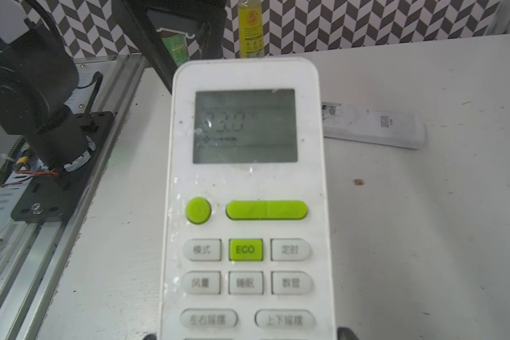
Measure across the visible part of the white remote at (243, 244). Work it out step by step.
Real span ≈ 5.5 cm
Edges: (163, 246), (329, 242)
Span in the image = √((329 − 163)² + (246 − 242)²) = 166 px
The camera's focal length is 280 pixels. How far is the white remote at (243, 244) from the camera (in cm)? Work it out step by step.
Depth = focal length × real span ÷ span in the image = 280 × 5.5 ÷ 166 = 9.3 cm
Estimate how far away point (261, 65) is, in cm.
10.7
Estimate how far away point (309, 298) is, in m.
0.09
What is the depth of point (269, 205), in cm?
9.6
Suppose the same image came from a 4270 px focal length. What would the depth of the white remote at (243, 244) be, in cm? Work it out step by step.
Depth = focal length × real span ÷ span in the image = 4270 × 5.5 ÷ 166 = 141.5 cm
